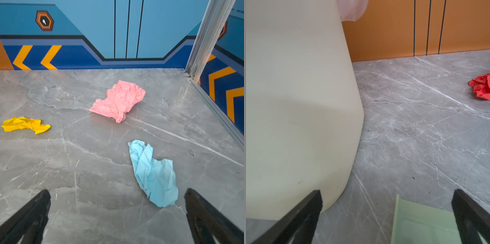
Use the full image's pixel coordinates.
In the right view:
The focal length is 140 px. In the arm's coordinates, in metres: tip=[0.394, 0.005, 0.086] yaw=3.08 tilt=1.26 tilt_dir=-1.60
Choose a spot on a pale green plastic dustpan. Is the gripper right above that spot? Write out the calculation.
Pale green plastic dustpan: at (418, 221)
Spot straight below the gripper: (393, 221)
Error right in the image ≈ 0.026 m
Error up in the image ≈ 0.000 m
Image right, in the arm's axes = (cos(yaw), sin(yaw)) = (cos(3.08), sin(3.08)) = (-0.998, 0.062)
Image up, in the arm's axes = (-sin(yaw), cos(yaw)) = (-0.062, -0.998)
Move = error right · image right + error up · image up = 0.026 · (-0.998, 0.062) + 0.000 · (-0.062, -0.998) = (-0.026, 0.002) m
Goal = tip + move = (0.394, 0.005) + (-0.026, 0.002) = (0.368, 0.007) m
Length of the move = √((-0.026)² + 0.002²) = 0.026 m
Lined up (within 0.02 m)? 0.026 ≥ 0.02, so no
